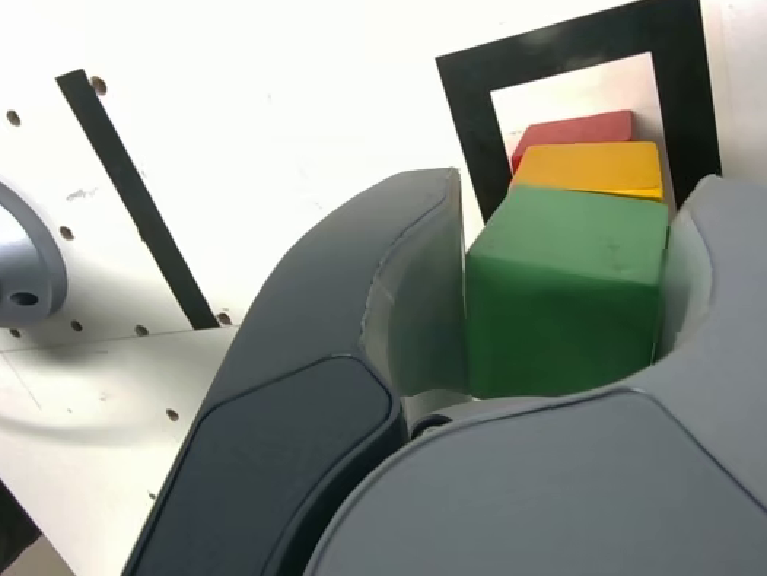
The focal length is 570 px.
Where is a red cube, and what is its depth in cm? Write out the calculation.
Pixel: (573, 133)
Edges: (513, 151), (635, 118)
Size in the image = √((635 − 513)² + (151 − 118)²) = 126 px
Actual size ≈ 4.6 cm
Distance = focal length × actual size ÷ size in the image = 570 × 4.6 ÷ 126 = 20.8 cm
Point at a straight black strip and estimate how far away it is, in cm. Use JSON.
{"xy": [129, 190], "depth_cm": 29.7}
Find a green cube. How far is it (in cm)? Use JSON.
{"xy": [567, 290], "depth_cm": 10.9}
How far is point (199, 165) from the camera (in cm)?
27.8
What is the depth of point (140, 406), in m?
0.376
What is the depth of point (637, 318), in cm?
10.6
